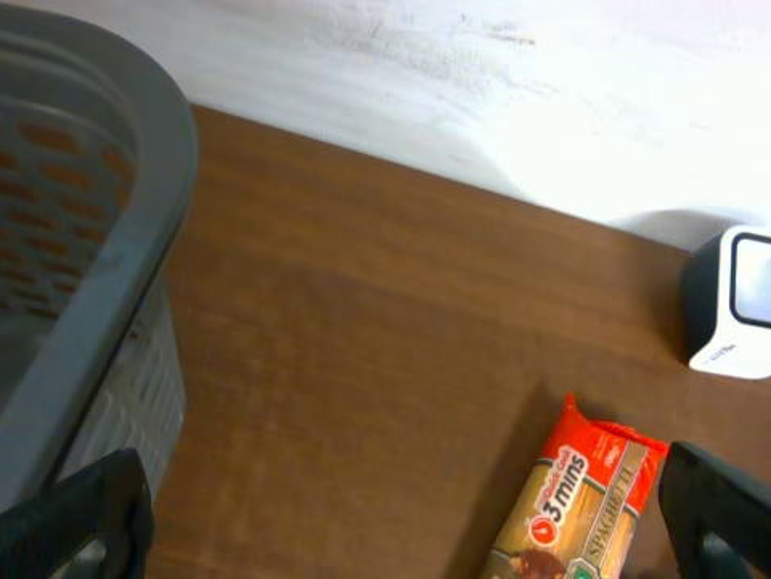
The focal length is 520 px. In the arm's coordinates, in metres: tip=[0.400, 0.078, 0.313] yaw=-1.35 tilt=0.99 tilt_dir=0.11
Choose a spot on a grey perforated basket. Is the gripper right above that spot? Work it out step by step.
Grey perforated basket: pixel (44, 131)
Going straight down, the gripper lands at: (327, 560)
Offset right in the picture ≈ -0.149 m
Offset up in the picture ≈ 0.155 m
Picture right, in the arm's axes = (cos(yaw), sin(yaw)) = (cos(-1.35), sin(-1.35)) = (0.219, -0.976)
Picture up, in the arm's axes = (-sin(yaw), cos(yaw)) = (0.976, 0.219)
Move = offset right · picture right + offset up · picture up = -0.149 · (0.219, -0.976) + 0.155 · (0.976, 0.219) = (0.119, 0.179) m
New position = tip + move = (0.400, 0.078) + (0.119, 0.179) = (0.519, 0.257) m
Distance to move = √(0.119² + 0.179²) = 0.215 m
Lined up (within 0.02 m)? 0.215 ≥ 0.02, so no
